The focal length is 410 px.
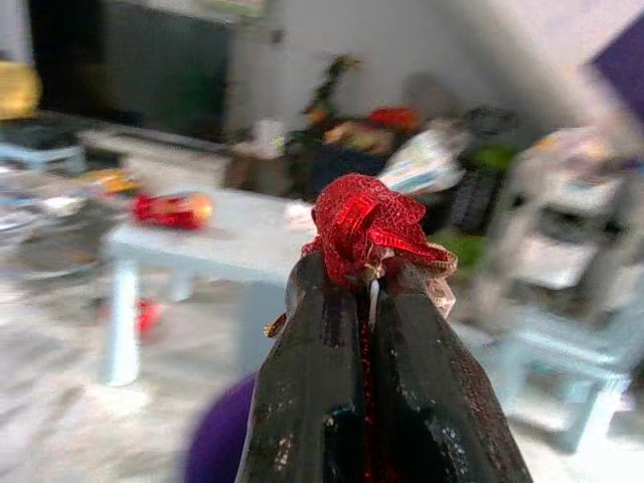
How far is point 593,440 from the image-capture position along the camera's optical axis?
3.839 feet

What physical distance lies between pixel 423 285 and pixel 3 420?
1266 mm

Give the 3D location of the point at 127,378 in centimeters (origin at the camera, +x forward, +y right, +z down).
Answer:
(112.2, -54.8, 38.3)

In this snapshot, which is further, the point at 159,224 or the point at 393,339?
the point at 159,224

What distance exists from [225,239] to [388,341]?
101.7 centimetres

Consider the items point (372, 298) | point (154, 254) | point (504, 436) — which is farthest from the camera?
point (154, 254)

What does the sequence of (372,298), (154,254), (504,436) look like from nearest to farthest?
(504,436) < (372,298) < (154,254)

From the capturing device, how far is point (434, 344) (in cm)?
6.5

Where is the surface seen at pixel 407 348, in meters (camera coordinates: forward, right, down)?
(0.064, 0.013, 0.017)

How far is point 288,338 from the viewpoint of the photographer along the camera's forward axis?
66mm

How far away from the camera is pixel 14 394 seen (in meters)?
1.037

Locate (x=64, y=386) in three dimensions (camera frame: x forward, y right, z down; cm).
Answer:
(108.2, -69.5, 39.1)

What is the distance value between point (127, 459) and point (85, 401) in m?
0.213

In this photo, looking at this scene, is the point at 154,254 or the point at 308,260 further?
the point at 154,254

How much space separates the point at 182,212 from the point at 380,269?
0.994 metres

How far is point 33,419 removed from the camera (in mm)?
991

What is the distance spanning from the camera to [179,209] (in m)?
1.004

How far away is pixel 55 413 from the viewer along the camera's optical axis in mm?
1015

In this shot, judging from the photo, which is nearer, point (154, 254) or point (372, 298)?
point (372, 298)

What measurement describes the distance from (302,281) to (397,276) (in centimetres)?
1.9

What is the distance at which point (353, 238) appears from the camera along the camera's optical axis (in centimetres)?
8.1

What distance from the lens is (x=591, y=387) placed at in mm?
1181

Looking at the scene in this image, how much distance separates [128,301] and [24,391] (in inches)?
14.48
